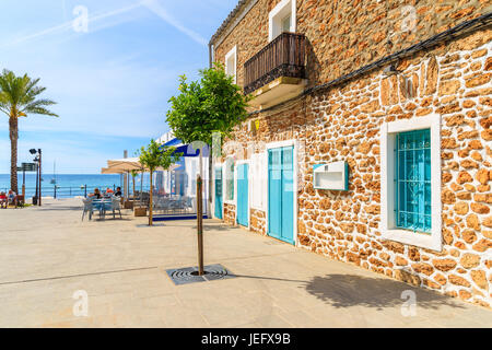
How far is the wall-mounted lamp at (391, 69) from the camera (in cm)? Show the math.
Edges: (382, 71), (399, 71)
Physical size ≈ 25.6 cm
Size in the image = 399 - 382 = 17 px
Focal length ≈ 310 px
Distance from the camera = focal length * physical size / size in the image = 310 * 25.6 / 17 = 466.8 cm
